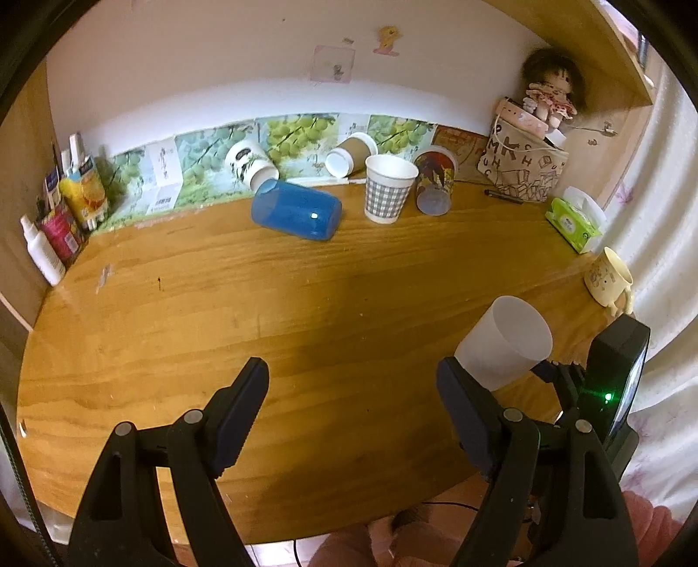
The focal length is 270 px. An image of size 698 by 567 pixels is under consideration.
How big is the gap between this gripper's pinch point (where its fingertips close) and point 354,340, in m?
0.124

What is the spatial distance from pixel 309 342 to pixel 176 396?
0.139 meters

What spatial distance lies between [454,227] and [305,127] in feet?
1.024

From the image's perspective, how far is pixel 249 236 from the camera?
32.6 cm

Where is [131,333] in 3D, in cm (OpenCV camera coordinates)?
(-23.7, 4.6, 21.8)

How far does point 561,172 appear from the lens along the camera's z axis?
46.3 cm

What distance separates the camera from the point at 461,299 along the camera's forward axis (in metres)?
0.302

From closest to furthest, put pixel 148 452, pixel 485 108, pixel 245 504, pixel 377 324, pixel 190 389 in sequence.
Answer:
pixel 148 452
pixel 245 504
pixel 190 389
pixel 377 324
pixel 485 108

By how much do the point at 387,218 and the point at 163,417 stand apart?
1.175 feet

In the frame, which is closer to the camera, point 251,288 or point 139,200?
point 251,288

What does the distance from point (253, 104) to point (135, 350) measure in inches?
15.83

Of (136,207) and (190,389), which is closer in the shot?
(190,389)

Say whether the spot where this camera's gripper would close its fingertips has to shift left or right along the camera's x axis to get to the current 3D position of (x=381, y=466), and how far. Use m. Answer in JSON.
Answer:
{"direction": "right", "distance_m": 0.026}

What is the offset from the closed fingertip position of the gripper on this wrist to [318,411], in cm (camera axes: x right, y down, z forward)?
(-2.6, 6.6, 7.7)

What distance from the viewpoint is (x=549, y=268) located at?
0.374 meters

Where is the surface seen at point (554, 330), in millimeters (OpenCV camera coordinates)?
(285, 54, 290)

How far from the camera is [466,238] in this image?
0.381m

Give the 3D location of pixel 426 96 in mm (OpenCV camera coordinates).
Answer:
(152, -385, 410)

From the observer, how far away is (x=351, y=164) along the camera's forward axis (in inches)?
16.15

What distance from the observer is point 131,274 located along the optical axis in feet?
0.868

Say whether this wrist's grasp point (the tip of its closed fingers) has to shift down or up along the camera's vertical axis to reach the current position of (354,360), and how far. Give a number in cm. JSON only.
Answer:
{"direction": "down", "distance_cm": 2.9}

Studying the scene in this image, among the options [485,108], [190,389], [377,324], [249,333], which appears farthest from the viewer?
[485,108]

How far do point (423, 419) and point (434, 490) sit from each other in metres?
0.068

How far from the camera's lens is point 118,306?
0.234m

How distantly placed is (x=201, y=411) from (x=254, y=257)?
0.253 meters

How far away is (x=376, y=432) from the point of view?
0.201m

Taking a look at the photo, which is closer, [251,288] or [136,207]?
[251,288]
